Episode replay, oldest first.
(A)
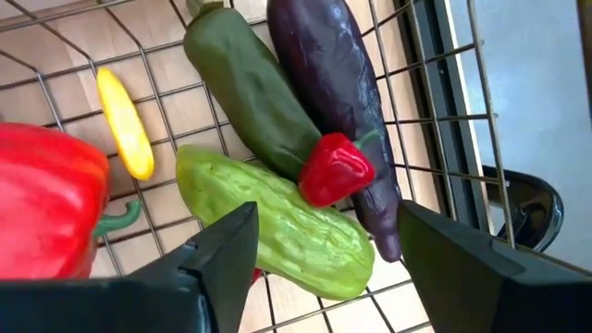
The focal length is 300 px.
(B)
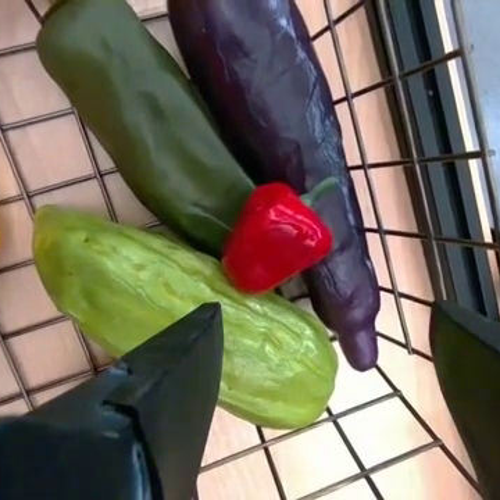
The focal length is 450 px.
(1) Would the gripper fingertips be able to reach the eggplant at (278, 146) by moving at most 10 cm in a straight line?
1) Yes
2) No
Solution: 1
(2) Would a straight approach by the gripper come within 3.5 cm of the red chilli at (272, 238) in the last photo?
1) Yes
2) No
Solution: 1
